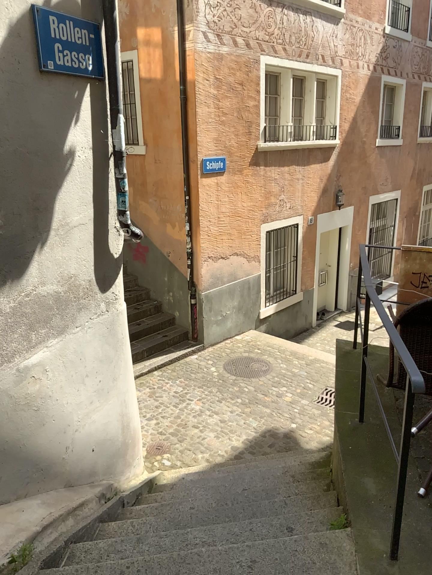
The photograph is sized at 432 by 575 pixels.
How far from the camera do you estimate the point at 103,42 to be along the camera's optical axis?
2.76m

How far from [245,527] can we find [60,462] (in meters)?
1.23

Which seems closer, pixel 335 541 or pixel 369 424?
pixel 335 541

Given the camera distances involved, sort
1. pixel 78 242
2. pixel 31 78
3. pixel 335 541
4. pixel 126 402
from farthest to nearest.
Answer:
pixel 126 402
pixel 78 242
pixel 31 78
pixel 335 541

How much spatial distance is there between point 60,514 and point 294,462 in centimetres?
213

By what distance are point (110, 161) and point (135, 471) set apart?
237 cm

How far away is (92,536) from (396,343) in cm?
208

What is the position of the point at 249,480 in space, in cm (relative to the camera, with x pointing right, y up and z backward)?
(24, -145, -357)

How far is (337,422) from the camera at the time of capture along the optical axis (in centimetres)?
300

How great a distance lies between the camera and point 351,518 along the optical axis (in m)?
2.38

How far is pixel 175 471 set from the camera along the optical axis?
4.14 m

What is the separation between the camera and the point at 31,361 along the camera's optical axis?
264 cm

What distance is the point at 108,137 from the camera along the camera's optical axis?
9.58ft

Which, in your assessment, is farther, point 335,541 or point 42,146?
point 42,146

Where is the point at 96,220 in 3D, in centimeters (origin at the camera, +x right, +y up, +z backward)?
(-74, 41, -297)

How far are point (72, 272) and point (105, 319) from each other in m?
0.49

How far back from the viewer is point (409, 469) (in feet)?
8.36

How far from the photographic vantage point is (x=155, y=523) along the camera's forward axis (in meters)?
2.74

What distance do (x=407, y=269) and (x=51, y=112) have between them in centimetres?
275

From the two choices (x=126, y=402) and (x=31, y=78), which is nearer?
(x=31, y=78)

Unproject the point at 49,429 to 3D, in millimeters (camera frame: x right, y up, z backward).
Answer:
(-992, -850, -2842)

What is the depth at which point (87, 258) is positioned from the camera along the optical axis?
296 cm

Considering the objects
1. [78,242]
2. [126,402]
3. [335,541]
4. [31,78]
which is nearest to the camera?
[335,541]
